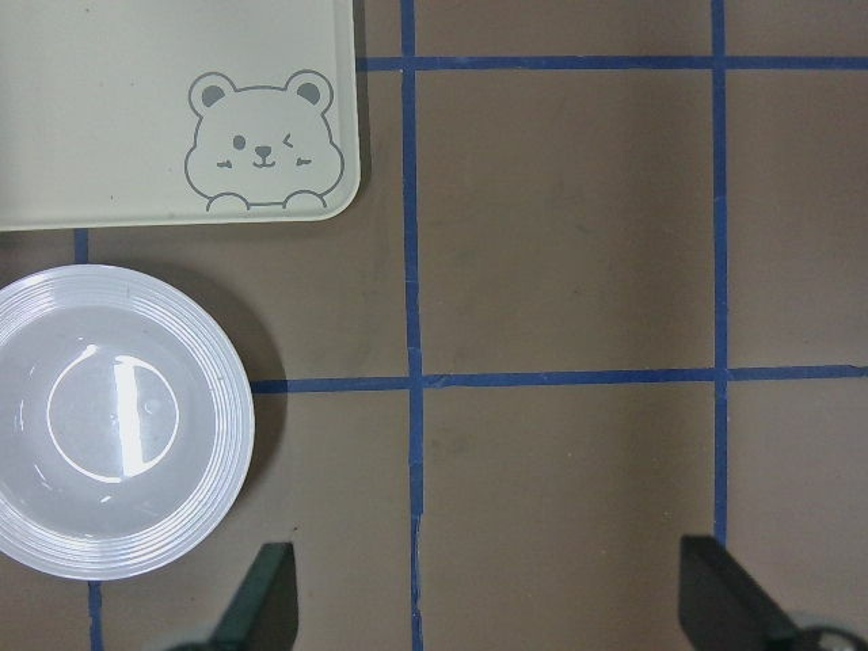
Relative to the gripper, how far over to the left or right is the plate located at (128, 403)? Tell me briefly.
My estimate is 241mm to the left.

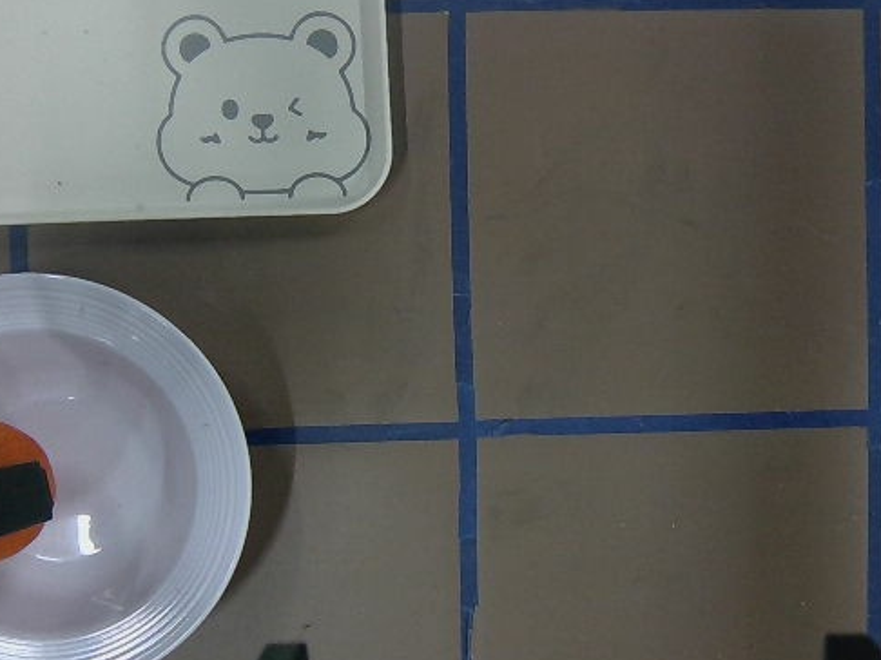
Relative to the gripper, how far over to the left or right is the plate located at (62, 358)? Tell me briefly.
My estimate is 245mm to the left.

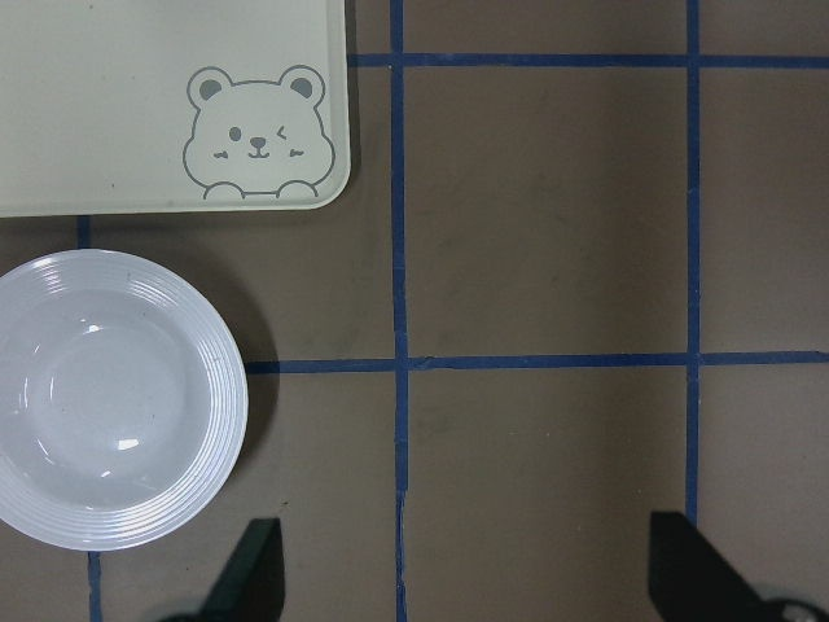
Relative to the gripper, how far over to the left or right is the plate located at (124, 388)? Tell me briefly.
My estimate is 239mm to the left.

